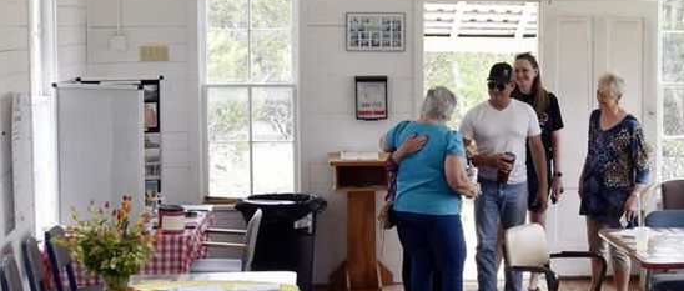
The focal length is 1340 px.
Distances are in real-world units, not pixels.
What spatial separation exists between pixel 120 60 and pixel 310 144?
1.54 meters

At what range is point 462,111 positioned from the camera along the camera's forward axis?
45.7ft

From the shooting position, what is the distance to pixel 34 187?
27.3ft

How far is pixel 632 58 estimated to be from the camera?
34.1 feet

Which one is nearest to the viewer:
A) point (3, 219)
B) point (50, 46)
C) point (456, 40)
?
point (3, 219)

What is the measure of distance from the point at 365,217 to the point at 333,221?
36 cm

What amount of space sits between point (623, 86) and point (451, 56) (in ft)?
20.4

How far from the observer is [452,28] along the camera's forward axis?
49.0ft

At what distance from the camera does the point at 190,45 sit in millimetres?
10212

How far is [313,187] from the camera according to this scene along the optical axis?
408 inches

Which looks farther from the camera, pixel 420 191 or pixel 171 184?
pixel 171 184

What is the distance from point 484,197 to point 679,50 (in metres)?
2.80

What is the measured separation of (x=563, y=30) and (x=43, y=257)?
4460 mm

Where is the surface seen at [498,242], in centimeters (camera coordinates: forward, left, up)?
(927, -109, -68)

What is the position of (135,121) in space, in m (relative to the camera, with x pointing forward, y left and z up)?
(8.95, 1.35, 0.15)

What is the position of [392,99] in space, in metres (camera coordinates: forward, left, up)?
(10.34, -0.39, 0.36)

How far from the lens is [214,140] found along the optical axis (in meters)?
10.4

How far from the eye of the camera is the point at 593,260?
8577mm

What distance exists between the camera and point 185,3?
1019 cm

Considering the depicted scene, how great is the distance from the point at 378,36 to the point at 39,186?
2.91m

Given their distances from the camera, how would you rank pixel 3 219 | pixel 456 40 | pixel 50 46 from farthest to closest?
1. pixel 456 40
2. pixel 50 46
3. pixel 3 219

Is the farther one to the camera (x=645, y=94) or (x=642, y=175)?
(x=645, y=94)

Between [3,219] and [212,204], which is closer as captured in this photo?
[3,219]
